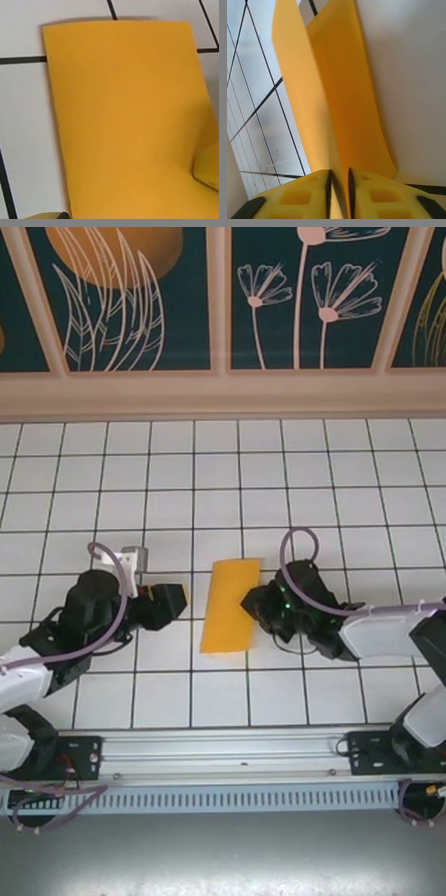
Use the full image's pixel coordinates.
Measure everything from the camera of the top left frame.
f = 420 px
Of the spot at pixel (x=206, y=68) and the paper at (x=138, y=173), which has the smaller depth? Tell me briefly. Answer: The paper at (x=138, y=173) is the nearer one.
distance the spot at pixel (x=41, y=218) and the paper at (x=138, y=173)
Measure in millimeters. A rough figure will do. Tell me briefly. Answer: The distance is about 154 mm.
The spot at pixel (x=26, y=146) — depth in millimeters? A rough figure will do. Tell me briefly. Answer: It's 216 mm away.
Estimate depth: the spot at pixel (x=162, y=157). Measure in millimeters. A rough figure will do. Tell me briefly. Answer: Roughly 251 mm.
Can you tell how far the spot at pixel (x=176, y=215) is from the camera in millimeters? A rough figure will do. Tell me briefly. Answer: About 242 mm from the camera.
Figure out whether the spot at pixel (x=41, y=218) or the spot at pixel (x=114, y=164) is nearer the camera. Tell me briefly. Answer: Pretty sure it's the spot at pixel (x=41, y=218).
